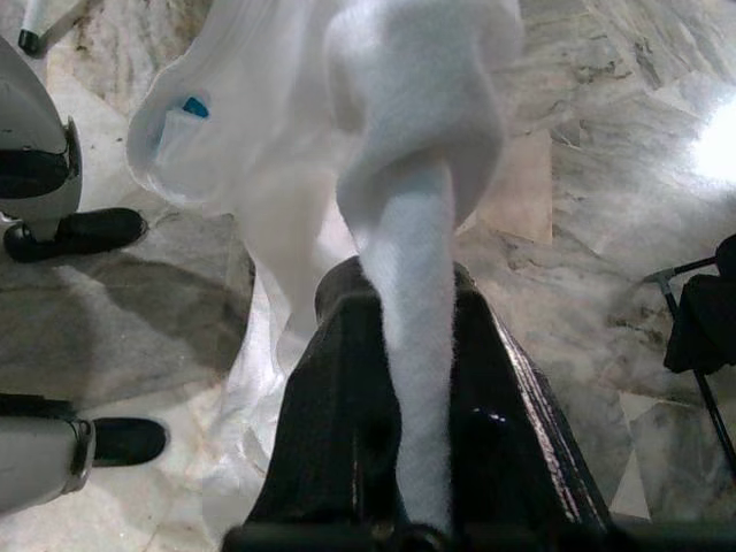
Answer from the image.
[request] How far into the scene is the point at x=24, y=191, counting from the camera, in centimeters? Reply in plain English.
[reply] Relative to the camera, the point at x=24, y=191 sits at a depth of 45.2 centimeters.
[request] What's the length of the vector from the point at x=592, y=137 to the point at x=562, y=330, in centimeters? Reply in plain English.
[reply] In the real scene, the point at x=592, y=137 and the point at x=562, y=330 are separated by 54.8 centimeters, point to point.
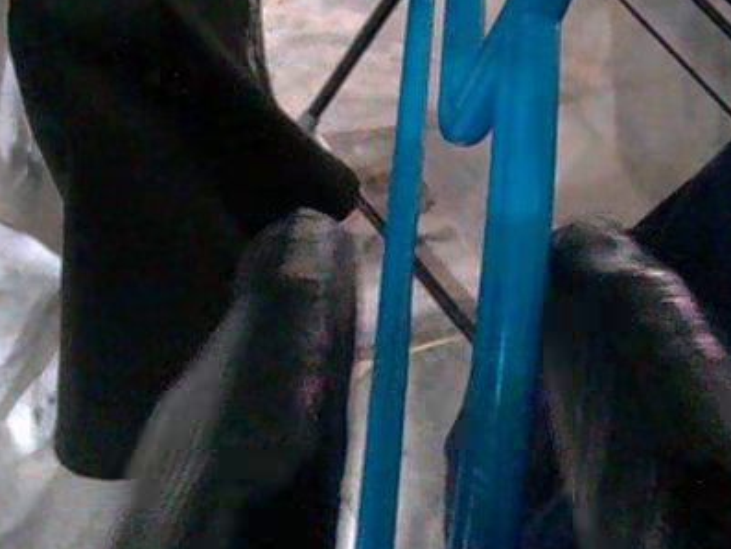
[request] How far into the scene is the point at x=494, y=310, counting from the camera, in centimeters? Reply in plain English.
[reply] Relative to the camera, the point at x=494, y=310 sits at a depth of 8.0 centimeters.
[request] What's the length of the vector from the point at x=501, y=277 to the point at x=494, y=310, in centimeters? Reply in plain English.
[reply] In the real scene, the point at x=501, y=277 and the point at x=494, y=310 are separated by 0.4 centimeters, point to point.
